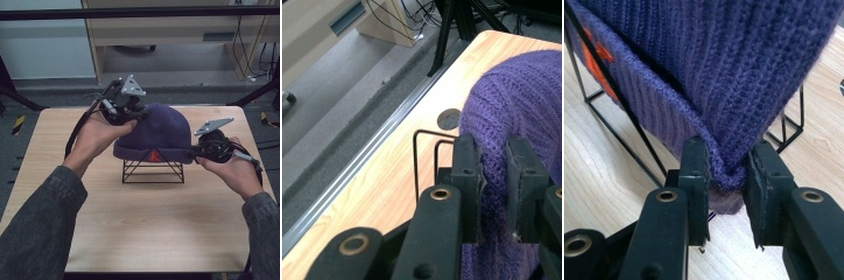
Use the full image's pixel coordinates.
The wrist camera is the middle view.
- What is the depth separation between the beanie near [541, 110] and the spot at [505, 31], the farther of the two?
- 123.9 centimetres
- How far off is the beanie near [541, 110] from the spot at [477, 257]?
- 7.0 centimetres
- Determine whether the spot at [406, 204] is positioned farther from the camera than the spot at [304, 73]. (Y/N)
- N
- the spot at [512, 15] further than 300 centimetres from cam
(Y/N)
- N
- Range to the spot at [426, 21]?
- 170.1 centimetres
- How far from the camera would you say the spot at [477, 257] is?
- 9.3 centimetres
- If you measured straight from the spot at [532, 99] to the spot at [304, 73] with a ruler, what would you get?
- 195.3 centimetres
